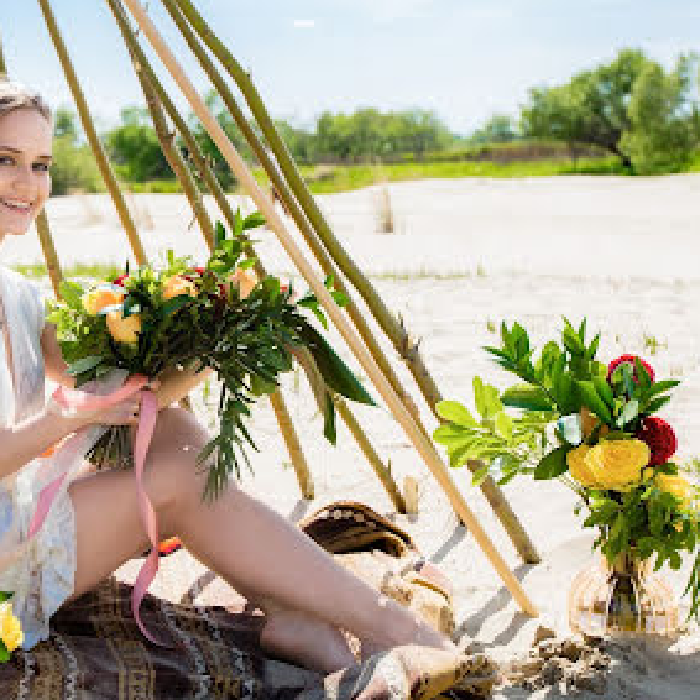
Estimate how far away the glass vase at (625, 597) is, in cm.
263.1
